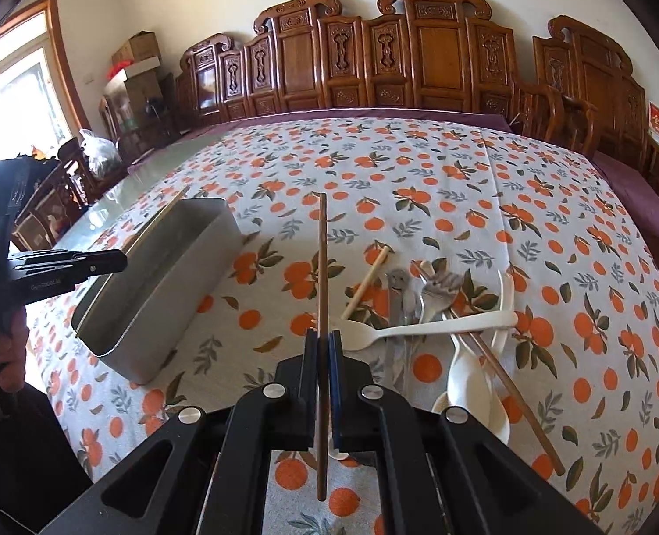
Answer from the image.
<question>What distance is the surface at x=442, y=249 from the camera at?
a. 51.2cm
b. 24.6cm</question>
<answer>b</answer>
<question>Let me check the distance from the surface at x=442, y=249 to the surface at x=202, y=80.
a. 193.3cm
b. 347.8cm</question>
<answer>a</answer>
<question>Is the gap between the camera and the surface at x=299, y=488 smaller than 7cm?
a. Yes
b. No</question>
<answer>b</answer>
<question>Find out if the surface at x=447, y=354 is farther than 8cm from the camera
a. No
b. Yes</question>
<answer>b</answer>
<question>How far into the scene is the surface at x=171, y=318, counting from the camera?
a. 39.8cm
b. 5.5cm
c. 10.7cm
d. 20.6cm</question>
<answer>d</answer>
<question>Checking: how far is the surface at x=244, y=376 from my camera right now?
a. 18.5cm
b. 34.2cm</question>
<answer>a</answer>
